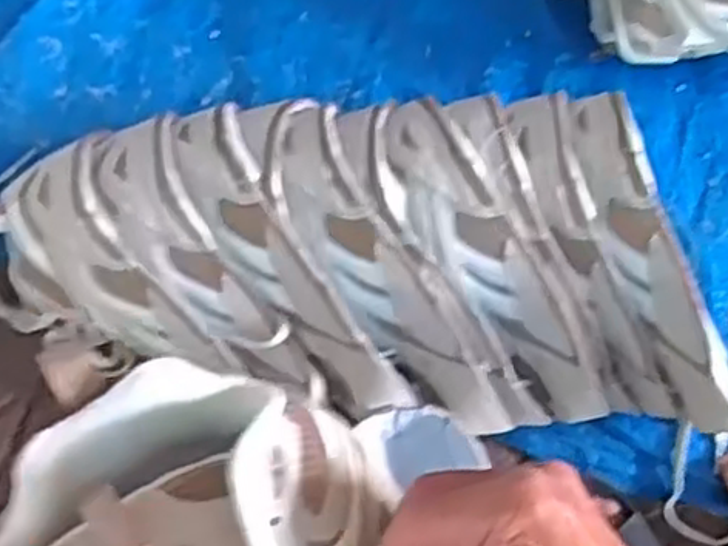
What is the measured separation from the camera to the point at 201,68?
2.640 ft

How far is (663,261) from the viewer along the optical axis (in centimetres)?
57.8

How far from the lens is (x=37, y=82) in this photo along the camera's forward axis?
2.609 ft

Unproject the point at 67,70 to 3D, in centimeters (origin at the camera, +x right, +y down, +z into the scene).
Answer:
(-21.8, -15.3, 80.3)

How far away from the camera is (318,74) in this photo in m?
0.789

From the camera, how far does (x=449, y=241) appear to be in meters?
0.595

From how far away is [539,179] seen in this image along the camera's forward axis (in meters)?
0.590

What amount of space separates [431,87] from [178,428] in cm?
45.9

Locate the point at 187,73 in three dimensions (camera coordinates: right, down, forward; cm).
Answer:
(-13.0, -15.4, 80.3)

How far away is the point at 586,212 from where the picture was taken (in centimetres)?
58.3

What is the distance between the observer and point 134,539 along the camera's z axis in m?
0.340

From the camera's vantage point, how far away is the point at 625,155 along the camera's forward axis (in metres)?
0.586

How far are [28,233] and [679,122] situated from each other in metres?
0.474

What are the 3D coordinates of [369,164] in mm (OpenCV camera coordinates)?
(7, -65, 599)
